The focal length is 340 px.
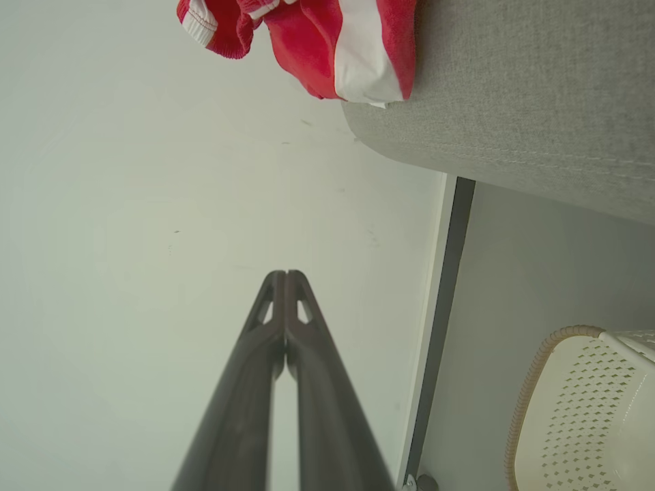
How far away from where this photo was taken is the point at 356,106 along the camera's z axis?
383 mm

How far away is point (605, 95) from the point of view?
0.433ft

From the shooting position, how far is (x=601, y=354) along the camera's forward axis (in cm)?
38.1

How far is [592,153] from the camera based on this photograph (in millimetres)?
152

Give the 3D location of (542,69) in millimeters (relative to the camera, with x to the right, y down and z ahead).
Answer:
(93, -76, 154)

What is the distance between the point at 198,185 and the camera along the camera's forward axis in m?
0.587

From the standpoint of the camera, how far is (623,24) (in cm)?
11.6

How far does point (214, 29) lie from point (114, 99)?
1.203 feet

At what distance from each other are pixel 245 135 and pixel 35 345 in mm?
614

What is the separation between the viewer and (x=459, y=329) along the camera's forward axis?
77.3 centimetres

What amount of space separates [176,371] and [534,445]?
0.684 meters

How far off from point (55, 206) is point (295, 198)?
1.389ft

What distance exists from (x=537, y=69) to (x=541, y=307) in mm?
522

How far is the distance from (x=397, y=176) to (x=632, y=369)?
443 millimetres

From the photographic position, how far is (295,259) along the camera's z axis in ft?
2.213

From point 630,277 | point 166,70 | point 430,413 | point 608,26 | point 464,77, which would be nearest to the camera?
point 608,26

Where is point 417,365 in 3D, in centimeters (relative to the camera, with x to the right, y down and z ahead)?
(22.7, 30.3, 83.5)

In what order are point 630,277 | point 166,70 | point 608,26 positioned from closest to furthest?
1. point 608,26
2. point 630,277
3. point 166,70

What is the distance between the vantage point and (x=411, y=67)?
0.220 m

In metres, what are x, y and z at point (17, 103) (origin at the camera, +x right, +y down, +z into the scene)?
(-0.482, -0.224, 0.479)

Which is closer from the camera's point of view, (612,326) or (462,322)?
(612,326)

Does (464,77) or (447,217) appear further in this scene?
(447,217)

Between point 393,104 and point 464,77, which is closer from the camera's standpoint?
point 464,77
